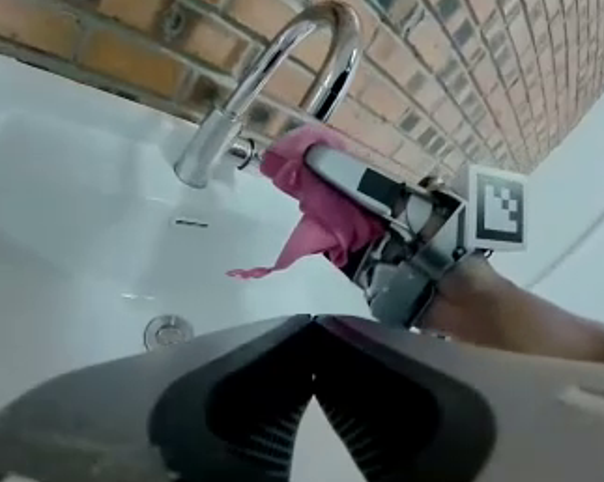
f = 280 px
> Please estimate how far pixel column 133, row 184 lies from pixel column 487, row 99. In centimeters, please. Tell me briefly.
Going straight from pixel column 133, row 184 to pixel column 487, row 99 covers 70 cm.
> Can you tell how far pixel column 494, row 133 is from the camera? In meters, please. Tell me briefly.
From the viewpoint of this photo, pixel column 494, row 133 is 0.64 m away.
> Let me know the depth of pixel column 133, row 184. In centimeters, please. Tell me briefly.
Pixel column 133, row 184 appears at a camera distance of 29 cm.
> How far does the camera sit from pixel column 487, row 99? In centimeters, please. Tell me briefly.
Looking through the camera, pixel column 487, row 99 is about 51 cm away.
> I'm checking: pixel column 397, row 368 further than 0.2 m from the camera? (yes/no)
no
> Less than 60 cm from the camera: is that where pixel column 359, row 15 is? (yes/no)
yes
